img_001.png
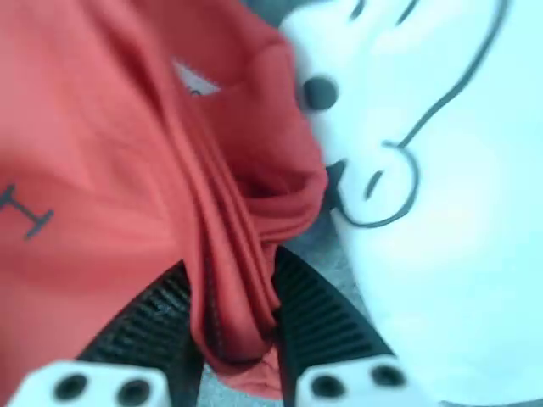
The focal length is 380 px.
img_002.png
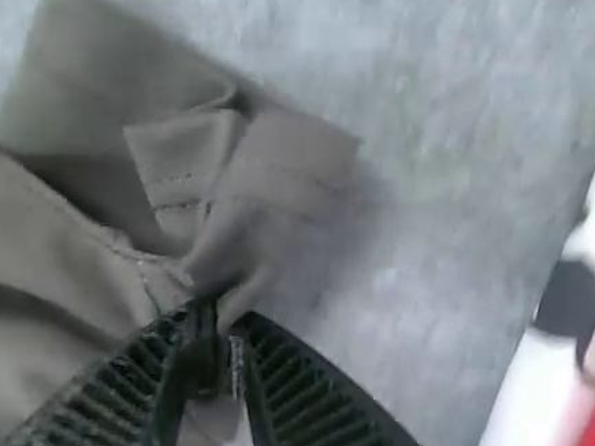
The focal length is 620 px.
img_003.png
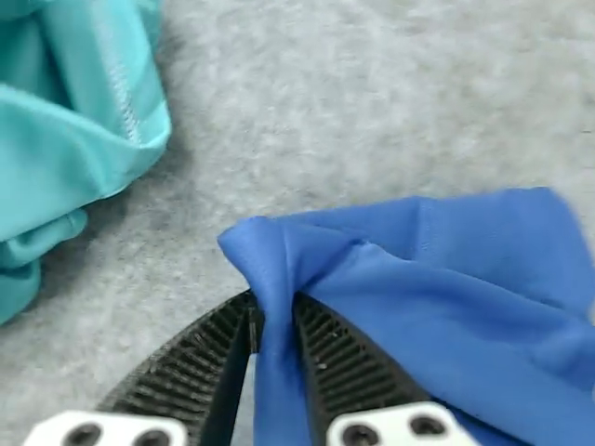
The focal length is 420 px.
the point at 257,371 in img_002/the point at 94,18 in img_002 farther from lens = point at 94,18 in img_002
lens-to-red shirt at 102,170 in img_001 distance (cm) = 11.7
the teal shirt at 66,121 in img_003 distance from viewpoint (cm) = 12.6
